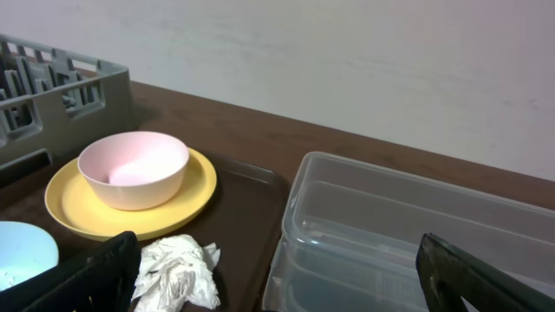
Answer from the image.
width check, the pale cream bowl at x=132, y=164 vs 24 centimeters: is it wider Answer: no
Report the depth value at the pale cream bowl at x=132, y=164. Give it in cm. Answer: 36.4 centimeters
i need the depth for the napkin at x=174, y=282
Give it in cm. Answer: 22.6 centimeters
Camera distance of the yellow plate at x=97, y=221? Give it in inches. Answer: 11.6 inches
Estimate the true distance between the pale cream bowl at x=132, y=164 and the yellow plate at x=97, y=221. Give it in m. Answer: 0.091 meters
